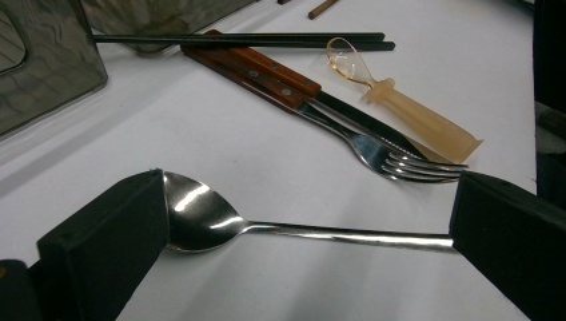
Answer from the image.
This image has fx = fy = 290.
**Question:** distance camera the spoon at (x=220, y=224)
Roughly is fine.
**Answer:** Around 134 millimetres.

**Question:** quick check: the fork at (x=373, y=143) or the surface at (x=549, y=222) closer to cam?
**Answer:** The surface at (x=549, y=222).

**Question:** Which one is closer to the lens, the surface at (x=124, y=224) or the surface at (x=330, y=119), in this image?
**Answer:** The surface at (x=124, y=224).

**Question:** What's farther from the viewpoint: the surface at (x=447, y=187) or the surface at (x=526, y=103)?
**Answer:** The surface at (x=526, y=103).

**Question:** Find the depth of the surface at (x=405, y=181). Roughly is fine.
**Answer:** Around 172 millimetres.

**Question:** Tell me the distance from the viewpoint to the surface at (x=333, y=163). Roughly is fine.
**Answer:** Around 172 millimetres.

